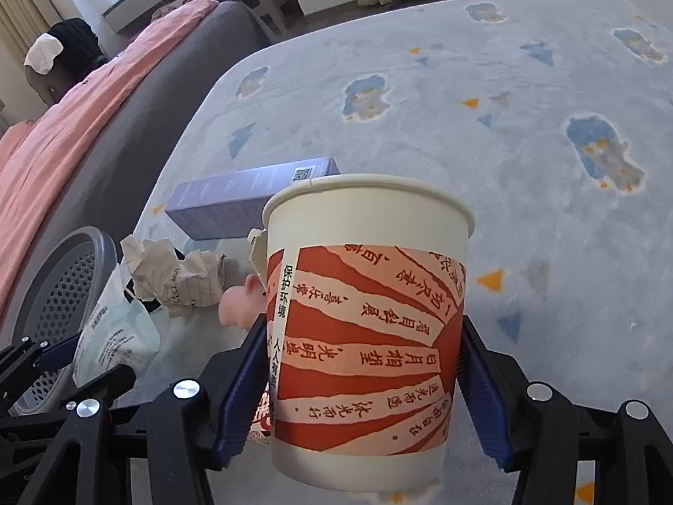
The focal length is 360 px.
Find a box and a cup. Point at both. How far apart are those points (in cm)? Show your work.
Box: at (223, 206), depth ≈ 24.7 cm
Cup: at (364, 253), depth ≈ 8.7 cm
Gap across the image ≈ 10.7 cm
Depth gap = 24.7 − 8.7 = 16.0 cm
Distance = √(gap across the image² + depth gap²) = √(10.7² + 16.0²) = 19.2 cm
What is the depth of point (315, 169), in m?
0.23
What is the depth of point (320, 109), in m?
0.35
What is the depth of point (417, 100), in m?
0.32
